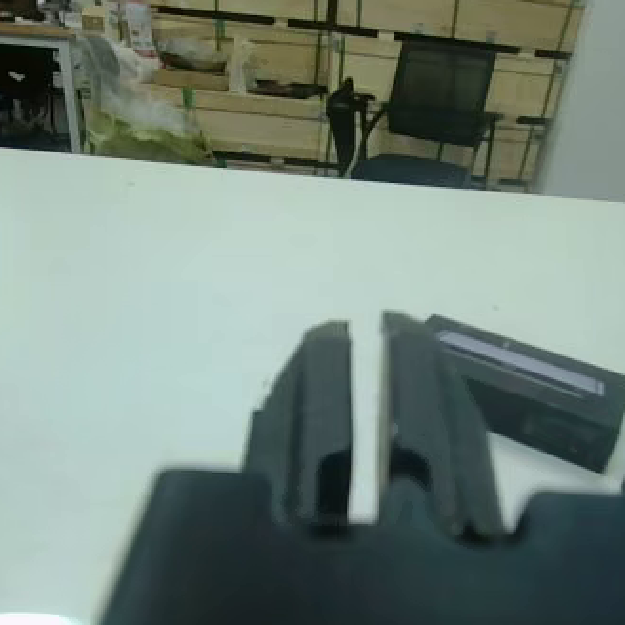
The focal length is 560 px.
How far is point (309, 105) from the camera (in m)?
2.630
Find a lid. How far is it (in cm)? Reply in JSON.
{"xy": [530, 389], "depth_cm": 26.1}
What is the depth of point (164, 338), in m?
0.332
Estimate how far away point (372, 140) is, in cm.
275.2
